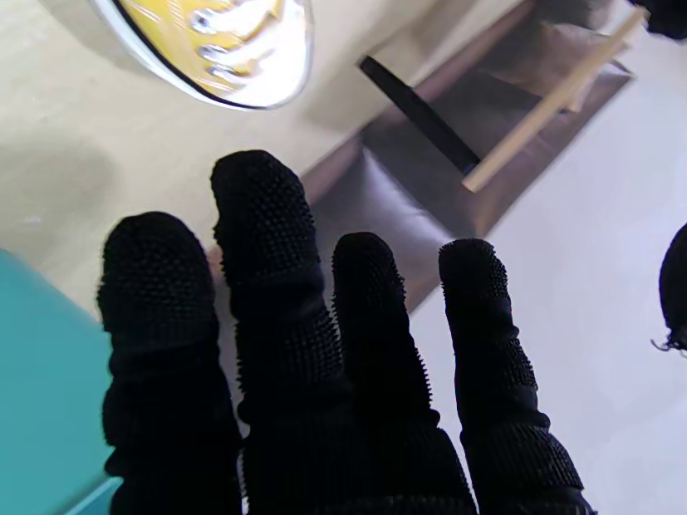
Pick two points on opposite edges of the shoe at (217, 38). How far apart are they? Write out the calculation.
Real size ≈ 9.0 cm
Edges: (120, 38), (311, 38)
Size in pixels = 311 - 120 = 191 px
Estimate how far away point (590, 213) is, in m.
0.600
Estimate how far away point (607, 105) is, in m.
0.654
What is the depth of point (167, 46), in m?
0.182
